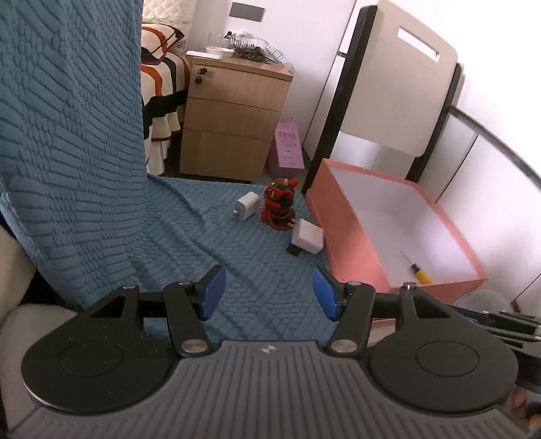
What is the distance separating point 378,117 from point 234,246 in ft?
1.412

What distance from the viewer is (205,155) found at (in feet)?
3.686

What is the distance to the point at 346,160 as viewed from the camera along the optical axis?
1.147 meters

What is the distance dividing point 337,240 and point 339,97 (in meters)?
0.296

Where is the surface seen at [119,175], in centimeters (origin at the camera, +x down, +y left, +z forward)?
(-5.8, 24.7, 36.5)

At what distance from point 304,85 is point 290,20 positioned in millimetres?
419

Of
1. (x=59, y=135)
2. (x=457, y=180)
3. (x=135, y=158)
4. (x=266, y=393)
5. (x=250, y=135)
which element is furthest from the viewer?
(x=250, y=135)

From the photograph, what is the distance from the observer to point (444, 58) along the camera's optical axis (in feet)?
1.448

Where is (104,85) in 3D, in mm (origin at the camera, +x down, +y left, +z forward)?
(-175, 229, 266)

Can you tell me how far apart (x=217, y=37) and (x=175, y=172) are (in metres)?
0.722

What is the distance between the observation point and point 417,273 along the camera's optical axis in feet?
1.596

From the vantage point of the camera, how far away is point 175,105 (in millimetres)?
919

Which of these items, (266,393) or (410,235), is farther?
(410,235)

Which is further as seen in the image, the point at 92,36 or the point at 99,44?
the point at 99,44

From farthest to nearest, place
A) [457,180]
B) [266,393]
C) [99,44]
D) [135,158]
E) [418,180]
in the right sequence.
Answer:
[418,180] → [457,180] → [135,158] → [99,44] → [266,393]

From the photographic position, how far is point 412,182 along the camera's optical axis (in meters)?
0.611

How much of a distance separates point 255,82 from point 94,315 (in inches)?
40.31

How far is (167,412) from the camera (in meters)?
0.036

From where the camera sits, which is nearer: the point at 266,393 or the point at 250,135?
the point at 266,393

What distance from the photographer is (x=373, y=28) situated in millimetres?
393

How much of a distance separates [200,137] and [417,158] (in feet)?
2.834

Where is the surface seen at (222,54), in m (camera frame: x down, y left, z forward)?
(-0.672, 0.194, 0.930)

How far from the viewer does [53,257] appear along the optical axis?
0.180 meters
